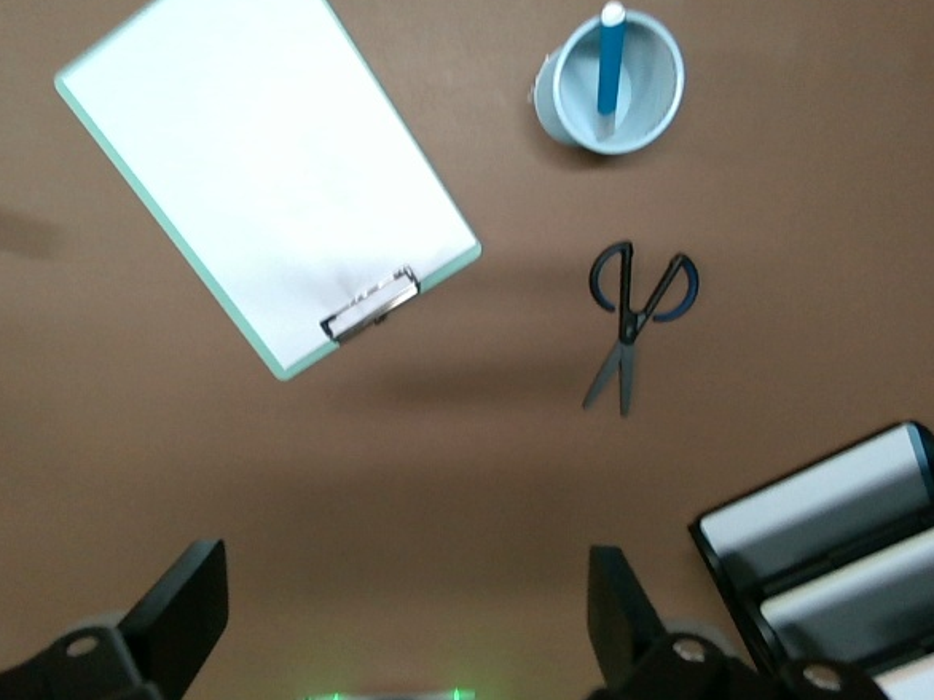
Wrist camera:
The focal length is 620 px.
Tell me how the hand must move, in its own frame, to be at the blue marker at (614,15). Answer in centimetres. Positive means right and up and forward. (+11.6, +23.7, +25.6)
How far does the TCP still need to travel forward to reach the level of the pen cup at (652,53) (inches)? 11.8
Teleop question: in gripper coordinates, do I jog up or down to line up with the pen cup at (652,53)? up
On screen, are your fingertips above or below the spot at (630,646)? above
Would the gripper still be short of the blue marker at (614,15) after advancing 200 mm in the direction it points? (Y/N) Y
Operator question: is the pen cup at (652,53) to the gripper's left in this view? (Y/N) N
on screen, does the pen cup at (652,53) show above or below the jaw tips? above
